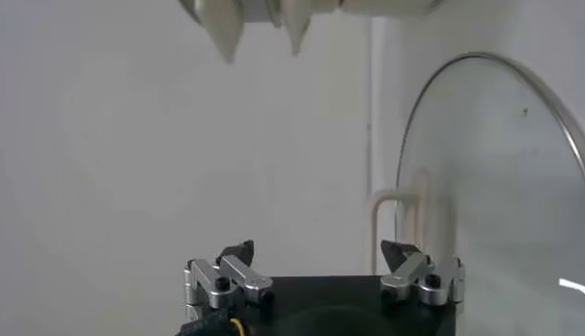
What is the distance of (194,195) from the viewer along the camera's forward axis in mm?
600

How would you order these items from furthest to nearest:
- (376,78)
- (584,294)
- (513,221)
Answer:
1. (376,78)
2. (513,221)
3. (584,294)

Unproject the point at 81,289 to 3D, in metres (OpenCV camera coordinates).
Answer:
(-0.405, 0.232, 0.612)

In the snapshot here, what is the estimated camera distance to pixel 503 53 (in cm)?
19.4

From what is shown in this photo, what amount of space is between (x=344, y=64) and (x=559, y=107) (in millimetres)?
465

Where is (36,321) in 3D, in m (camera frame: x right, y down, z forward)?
(-0.492, 0.294, 0.614)

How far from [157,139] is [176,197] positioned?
4.45 inches

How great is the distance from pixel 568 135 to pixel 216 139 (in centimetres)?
52.7

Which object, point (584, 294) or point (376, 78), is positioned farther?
point (376, 78)

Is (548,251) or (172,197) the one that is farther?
(172,197)

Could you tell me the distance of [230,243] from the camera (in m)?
0.604

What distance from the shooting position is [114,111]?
59.6cm

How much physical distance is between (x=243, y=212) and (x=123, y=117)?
0.938 ft

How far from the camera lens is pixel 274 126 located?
1.944ft

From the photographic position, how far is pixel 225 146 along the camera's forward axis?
0.595 metres

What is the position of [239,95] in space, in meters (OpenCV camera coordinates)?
(-0.097, -0.134, 0.590)

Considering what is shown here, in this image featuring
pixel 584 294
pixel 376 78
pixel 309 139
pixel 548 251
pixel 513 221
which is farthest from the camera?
pixel 309 139

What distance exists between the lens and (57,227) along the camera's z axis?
60.8 centimetres

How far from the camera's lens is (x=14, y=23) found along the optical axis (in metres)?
0.590

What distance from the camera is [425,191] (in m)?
0.323

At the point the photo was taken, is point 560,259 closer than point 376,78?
Yes

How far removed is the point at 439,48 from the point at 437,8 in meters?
0.039

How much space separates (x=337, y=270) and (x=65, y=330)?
53.8 cm
